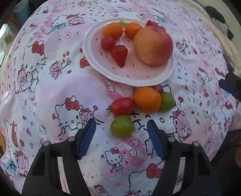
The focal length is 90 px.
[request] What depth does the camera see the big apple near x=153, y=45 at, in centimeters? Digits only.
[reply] 12.9
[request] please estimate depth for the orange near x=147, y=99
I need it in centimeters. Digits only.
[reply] 12.6
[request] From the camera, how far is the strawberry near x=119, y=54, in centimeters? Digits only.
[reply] 15.8
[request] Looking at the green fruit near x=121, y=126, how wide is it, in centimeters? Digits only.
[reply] 3.3
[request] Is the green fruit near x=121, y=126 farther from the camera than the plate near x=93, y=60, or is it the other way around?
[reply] plate
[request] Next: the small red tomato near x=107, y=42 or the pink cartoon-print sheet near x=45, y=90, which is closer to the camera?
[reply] pink cartoon-print sheet
